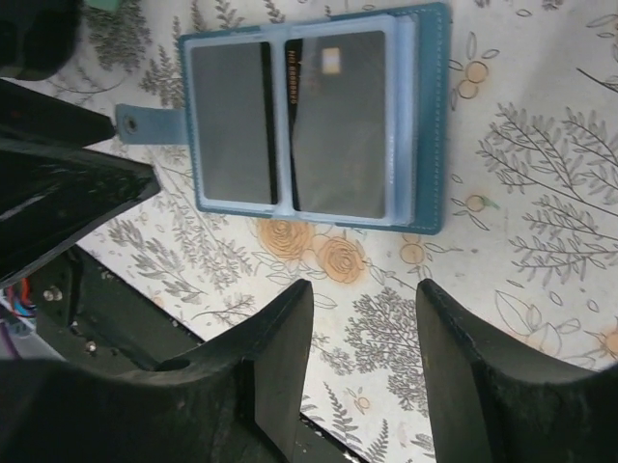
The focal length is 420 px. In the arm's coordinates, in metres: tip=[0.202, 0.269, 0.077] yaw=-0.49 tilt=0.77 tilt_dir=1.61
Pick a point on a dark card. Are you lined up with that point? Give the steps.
Dark card: at (335, 63)
Going straight down, the gripper lands at: (427, 242)
Offset right in the picture: about -0.043 m
Offset up in the picture: about 0.087 m
Picture right, in the arm's axes = (cos(yaw), sin(yaw)) = (cos(-0.49), sin(-0.49)) = (0.882, -0.471)
Picture up, in the arm's axes = (-sin(yaw), cos(yaw)) = (0.471, 0.882)
Move = offset right * picture right + offset up * picture up = -0.043 * (0.882, -0.471) + 0.087 * (0.471, 0.882) = (0.003, 0.097) m
New position = tip + move = (0.202, 0.269) + (0.003, 0.097) = (0.205, 0.366) m
Distance to move = sqrt(0.003^2 + 0.097^2) = 0.097 m
Lined up (within 0.02 m)? 0.097 >= 0.02, so no
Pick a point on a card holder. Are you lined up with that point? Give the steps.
Card holder: at (306, 115)
Going straight down, the gripper lands at: (427, 242)
Offset right in the picture: about -0.060 m
Offset up in the picture: about 0.063 m
Picture right, in the arm's axes = (cos(yaw), sin(yaw)) = (cos(-0.49), sin(-0.49)) = (0.882, -0.471)
Picture up, in the arm's axes = (-sin(yaw), cos(yaw)) = (0.471, 0.882)
Move = offset right * picture right + offset up * picture up = -0.060 * (0.882, -0.471) + 0.063 * (0.471, 0.882) = (-0.023, 0.084) m
New position = tip + move = (0.202, 0.269) + (-0.023, 0.084) = (0.179, 0.353) m
Distance to move = sqrt((-0.023)^2 + 0.084^2) = 0.087 m
Lined up (within 0.02 m)? 0.087 >= 0.02, so no
